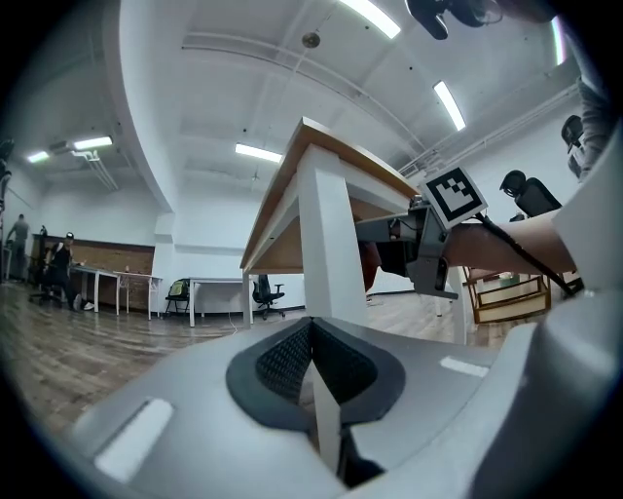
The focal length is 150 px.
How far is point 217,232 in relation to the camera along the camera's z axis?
2922 millimetres

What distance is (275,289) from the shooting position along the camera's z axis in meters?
3.28

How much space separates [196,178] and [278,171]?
401.0cm

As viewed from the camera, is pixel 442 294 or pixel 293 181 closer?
pixel 442 294

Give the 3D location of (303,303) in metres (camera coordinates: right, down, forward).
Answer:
(-0.152, 1.395, 3.500)

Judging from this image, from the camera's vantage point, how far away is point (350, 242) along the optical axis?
151 millimetres

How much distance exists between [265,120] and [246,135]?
51.0cm

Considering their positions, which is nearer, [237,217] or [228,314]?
[228,314]

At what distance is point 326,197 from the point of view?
0.509ft

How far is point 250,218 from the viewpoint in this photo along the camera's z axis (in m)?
3.36

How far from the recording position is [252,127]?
2.20m

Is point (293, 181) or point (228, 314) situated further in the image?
point (228, 314)

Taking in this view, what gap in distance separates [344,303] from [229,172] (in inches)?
149.75

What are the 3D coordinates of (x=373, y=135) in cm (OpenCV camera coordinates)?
(139.4, -243.3, 260.3)

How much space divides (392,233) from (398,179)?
0.15 meters

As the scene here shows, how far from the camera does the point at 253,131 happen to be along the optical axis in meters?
2.32

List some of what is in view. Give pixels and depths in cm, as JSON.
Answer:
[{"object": "leg", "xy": [329, 244], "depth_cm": 13.7}]

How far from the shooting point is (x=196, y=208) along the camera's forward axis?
9.089 feet
